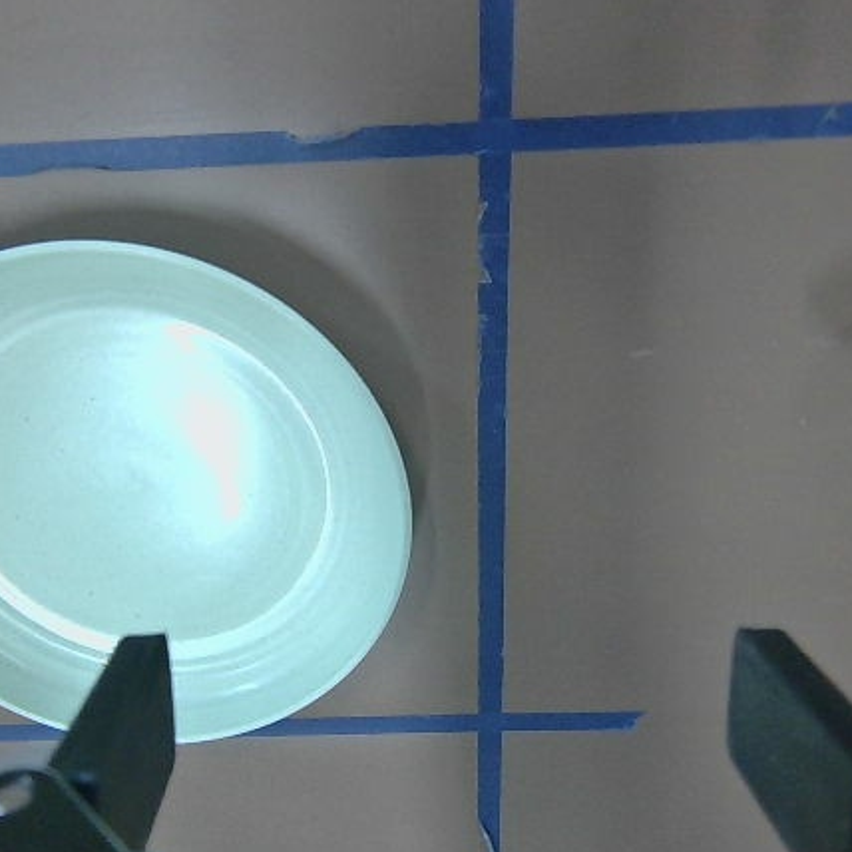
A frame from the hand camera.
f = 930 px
What's the remaining forward stroke to the plate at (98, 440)?
[A] 90 millimetres [B] 166 millimetres [C] 26 millimetres [D] 49 millimetres
[B]

Work out how far left or right the plate is from the claw.
[A] 114 millimetres right [B] 114 millimetres left
[B]

